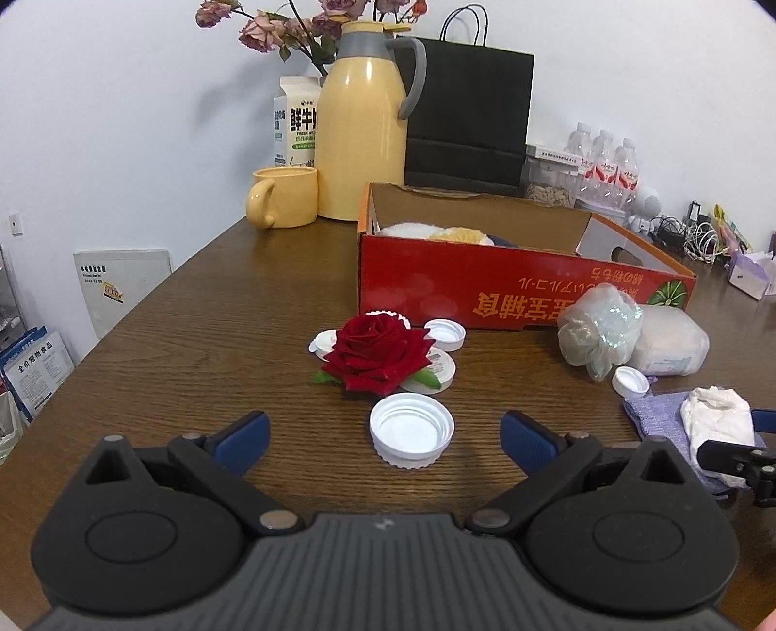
Q: Looking at the cap, how wide is it? (Unit: centimetres)
A: 4.2 cm
Q: Where along the depth axis is the cap, counting from the camera? (Unit: centimetres)
A: 17.2 cm
